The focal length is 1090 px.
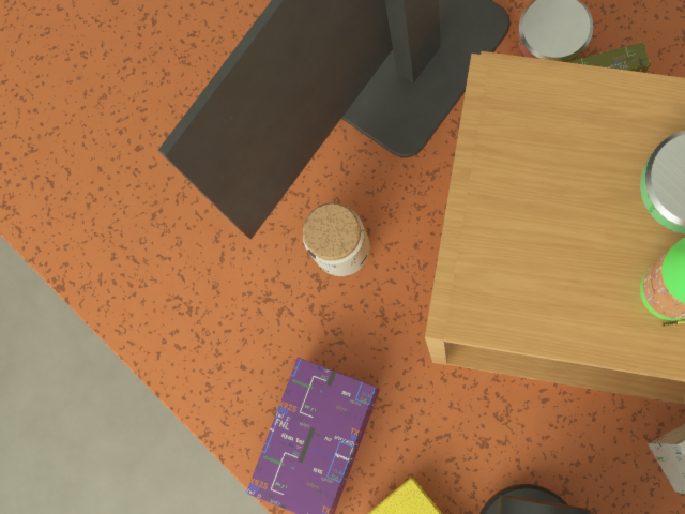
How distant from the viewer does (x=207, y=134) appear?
0.899 m

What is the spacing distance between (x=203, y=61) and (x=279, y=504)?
0.542 m

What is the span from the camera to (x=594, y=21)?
1.291 metres

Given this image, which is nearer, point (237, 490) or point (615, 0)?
point (615, 0)

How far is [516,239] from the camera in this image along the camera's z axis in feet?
3.091

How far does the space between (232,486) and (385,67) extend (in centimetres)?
85.6

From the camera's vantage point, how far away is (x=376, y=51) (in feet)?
3.856

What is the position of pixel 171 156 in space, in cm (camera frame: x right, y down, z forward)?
(-13.6, -7.9, 86.3)

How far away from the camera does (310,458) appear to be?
1.175 metres

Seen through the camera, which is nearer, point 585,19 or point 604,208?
point 604,208

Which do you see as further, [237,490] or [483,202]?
[237,490]

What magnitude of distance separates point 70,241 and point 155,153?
148 millimetres

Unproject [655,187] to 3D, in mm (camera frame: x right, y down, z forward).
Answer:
(260, -57, 902)

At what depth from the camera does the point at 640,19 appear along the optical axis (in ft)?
4.218

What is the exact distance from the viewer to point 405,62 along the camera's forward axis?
123.5 cm

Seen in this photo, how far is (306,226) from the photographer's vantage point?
117.0 centimetres

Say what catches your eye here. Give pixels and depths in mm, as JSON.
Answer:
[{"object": "box", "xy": [313, 440], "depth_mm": 1178}, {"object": "jar", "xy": [336, 239], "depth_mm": 1164}, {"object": "can", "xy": [554, 30], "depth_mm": 1258}]

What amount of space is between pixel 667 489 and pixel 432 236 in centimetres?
38.4
